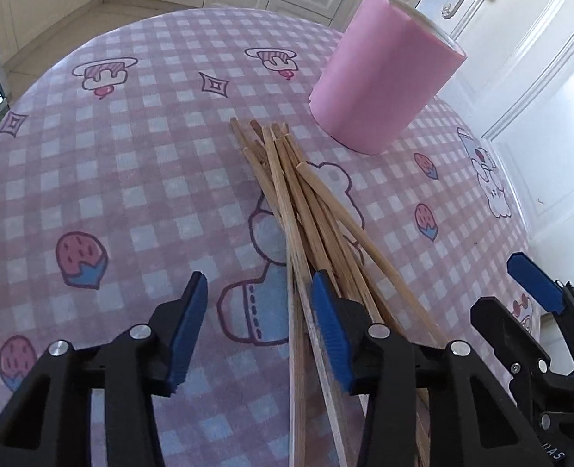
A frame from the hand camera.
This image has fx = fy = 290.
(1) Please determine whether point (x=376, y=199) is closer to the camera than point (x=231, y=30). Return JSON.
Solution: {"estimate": true}
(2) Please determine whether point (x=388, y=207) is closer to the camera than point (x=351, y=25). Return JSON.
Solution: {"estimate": false}
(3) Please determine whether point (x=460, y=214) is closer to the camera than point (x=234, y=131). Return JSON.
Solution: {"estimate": false}
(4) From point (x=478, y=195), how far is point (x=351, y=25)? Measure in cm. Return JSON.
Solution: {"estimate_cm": 22.4}
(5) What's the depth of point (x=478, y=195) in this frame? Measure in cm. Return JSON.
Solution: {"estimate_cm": 26.2}
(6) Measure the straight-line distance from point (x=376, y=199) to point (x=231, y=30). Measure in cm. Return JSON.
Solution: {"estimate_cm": 21.4}
